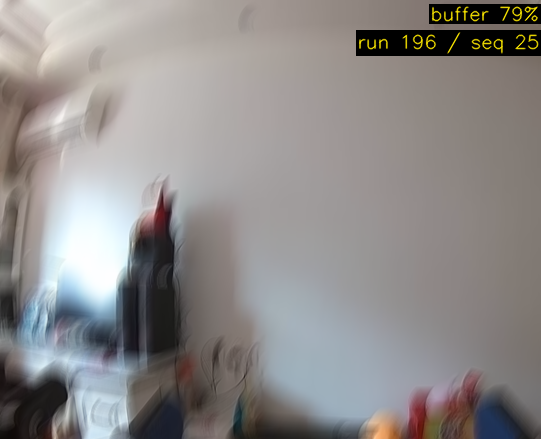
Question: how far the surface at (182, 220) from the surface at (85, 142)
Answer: The surface at (182, 220) and the surface at (85, 142) are 1.08 m apart.

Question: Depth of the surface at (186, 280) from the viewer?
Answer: Seen from the camera, the surface at (186, 280) lies at a depth of 1.73 m.

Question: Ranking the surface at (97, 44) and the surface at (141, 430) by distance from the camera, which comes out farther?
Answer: Given the surface at (97, 44) and the surface at (141, 430), the farther one from the lens is the surface at (97, 44).

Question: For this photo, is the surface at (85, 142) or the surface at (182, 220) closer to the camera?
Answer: Of the surface at (85, 142) and the surface at (182, 220), nearest the camera position is the surface at (182, 220).

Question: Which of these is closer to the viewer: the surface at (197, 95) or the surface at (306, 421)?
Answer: The surface at (197, 95) and the surface at (306, 421) differ in depth, and the closer of them is the surface at (306, 421).

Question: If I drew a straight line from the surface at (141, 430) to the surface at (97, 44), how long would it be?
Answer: The 3D distance between the surface at (141, 430) and the surface at (97, 44) comes to 2.53 m.

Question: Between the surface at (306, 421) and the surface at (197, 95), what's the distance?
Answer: Measured point to point, the surface at (306, 421) and the surface at (197, 95) are 1.90 m apart.

